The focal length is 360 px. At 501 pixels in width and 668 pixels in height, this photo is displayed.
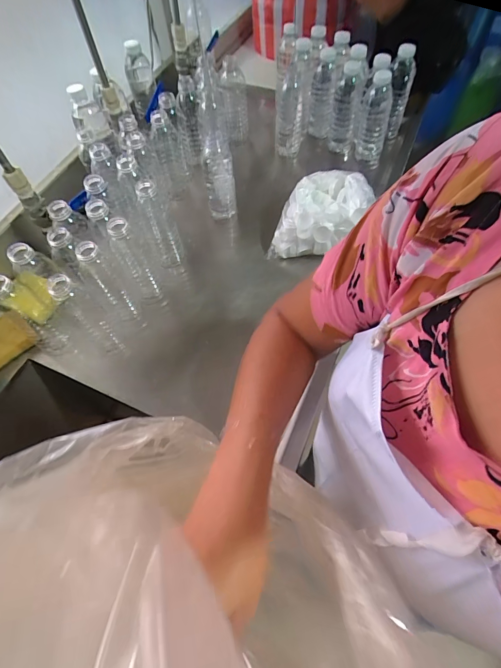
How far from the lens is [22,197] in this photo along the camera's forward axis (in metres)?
0.56

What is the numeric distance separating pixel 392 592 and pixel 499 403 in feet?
0.60

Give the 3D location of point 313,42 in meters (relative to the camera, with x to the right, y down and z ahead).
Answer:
(0.139, -0.640, 0.794)

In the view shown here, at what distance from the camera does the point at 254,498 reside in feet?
0.85

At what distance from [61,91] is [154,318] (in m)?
0.49

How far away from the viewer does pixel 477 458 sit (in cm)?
20.7

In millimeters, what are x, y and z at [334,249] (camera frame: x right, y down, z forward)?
(82, -82, 354)

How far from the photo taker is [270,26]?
1.05 m

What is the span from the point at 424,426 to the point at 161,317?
1.656 ft

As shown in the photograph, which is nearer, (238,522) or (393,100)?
(238,522)

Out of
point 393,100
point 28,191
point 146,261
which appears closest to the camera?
point 28,191

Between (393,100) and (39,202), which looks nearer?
(39,202)

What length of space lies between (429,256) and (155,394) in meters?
0.46

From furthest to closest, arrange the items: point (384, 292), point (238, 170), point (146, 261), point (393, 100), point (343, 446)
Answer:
point (238, 170) → point (393, 100) → point (146, 261) → point (343, 446) → point (384, 292)

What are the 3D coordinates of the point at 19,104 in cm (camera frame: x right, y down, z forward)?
(-47.5, -47.3, 74.5)

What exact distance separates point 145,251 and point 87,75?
32.9 centimetres

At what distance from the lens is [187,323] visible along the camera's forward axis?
642mm

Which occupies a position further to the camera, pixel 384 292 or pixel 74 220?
pixel 74 220

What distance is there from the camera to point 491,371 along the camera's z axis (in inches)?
8.35

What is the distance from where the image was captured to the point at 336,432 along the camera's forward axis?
13.73 inches

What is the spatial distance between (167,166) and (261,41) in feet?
2.24

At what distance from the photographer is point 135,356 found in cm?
61.7

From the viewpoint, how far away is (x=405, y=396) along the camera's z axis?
0.855ft
